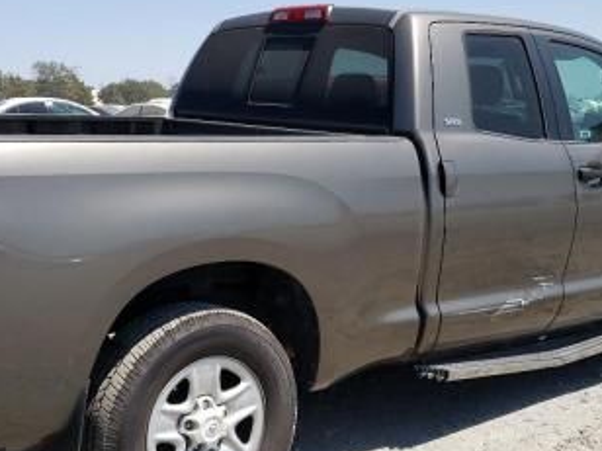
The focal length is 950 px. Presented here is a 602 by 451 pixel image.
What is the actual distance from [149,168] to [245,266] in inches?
24.8

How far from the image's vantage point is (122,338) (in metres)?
3.20

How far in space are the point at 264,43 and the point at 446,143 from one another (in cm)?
136

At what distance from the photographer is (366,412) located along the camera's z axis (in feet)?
15.8

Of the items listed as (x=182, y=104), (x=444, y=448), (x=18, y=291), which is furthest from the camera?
(x=182, y=104)

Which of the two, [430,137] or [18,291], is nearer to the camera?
[18,291]

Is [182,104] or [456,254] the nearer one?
[456,254]

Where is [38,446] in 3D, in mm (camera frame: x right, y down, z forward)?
(-857, 719, 3035)

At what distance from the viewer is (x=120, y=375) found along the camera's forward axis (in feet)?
10.2

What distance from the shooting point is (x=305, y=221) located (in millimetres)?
3553

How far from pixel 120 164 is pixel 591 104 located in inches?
114

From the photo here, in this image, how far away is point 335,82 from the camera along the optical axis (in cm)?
451

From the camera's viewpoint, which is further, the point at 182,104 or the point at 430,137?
the point at 182,104

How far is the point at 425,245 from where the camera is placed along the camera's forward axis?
398cm

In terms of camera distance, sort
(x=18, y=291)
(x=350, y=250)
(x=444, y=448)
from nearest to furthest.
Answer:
(x=18, y=291)
(x=350, y=250)
(x=444, y=448)

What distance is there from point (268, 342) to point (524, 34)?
7.37ft

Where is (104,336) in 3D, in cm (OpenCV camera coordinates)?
(-64, 36, 306)

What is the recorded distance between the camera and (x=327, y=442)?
4392mm

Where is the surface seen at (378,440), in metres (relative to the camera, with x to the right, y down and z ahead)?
(0.36, 1.01, 4.44)

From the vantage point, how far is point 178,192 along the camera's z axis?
3.19 metres

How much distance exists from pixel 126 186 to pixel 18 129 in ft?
7.13

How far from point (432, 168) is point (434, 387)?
169 centimetres

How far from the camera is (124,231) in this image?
3.04m
